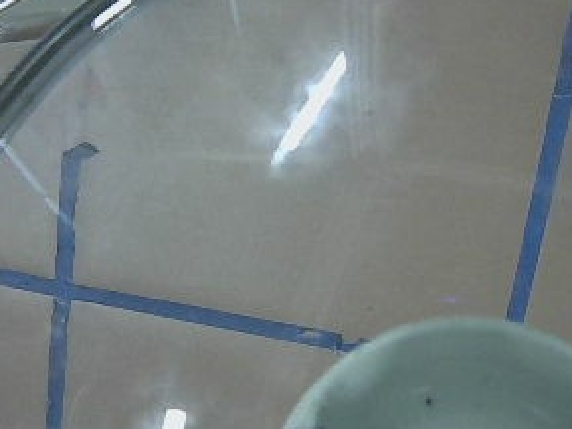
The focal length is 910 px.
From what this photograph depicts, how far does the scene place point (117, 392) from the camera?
1.702 feet

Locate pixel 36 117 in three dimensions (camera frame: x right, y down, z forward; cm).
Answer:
(-5.5, -2.2, 21.3)

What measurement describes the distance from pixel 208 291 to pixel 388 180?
0.380 feet

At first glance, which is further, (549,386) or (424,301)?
(424,301)

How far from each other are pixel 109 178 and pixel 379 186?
0.438ft

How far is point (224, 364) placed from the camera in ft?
1.670

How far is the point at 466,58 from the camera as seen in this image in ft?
1.367

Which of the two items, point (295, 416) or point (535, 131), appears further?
point (535, 131)

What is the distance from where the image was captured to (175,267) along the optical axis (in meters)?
0.500

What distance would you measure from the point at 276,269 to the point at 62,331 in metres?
0.123

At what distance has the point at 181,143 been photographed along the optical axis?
0.453 m

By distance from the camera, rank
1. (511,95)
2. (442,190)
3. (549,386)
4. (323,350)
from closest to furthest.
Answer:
(549,386) → (511,95) → (442,190) → (323,350)

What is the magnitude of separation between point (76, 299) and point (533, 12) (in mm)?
286

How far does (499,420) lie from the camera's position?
0.149 m

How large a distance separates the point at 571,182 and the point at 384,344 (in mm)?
308

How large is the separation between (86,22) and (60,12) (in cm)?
16.6

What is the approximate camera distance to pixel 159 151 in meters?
0.452

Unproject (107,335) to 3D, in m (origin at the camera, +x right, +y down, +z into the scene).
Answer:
(-0.095, 0.065, 0.519)

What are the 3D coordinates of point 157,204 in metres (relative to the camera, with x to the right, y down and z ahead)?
(-0.066, -0.006, 0.486)

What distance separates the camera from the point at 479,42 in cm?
41.1

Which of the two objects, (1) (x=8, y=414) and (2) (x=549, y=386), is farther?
(1) (x=8, y=414)

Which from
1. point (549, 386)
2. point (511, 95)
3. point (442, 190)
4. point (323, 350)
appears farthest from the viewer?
point (323, 350)

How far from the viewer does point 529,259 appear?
45.9 centimetres
